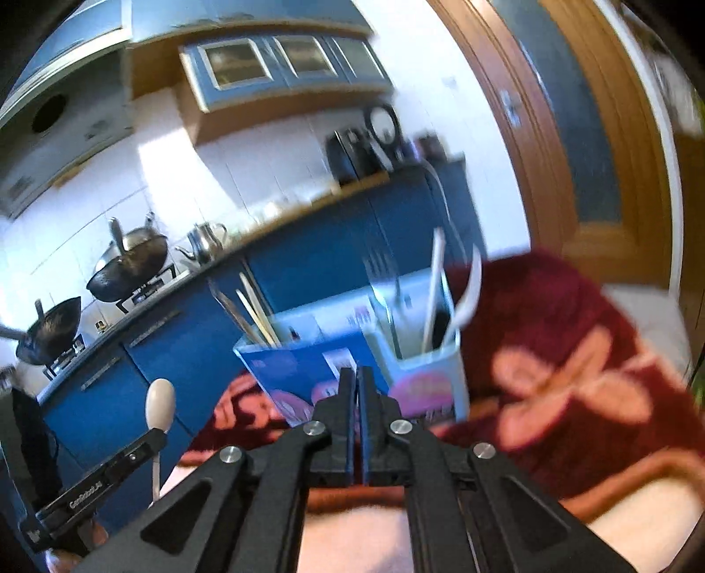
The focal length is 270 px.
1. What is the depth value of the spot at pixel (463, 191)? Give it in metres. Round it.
Maybe 1.25 metres.
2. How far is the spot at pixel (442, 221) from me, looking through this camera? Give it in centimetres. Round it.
113 centimetres, roughly.
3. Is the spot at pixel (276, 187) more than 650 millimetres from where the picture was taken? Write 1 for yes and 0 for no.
1
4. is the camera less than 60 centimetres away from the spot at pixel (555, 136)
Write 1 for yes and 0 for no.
0
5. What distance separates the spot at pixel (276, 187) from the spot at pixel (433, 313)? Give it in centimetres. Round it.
Looks like 119 centimetres.
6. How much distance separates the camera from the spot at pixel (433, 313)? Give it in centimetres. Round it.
About 21 centimetres.
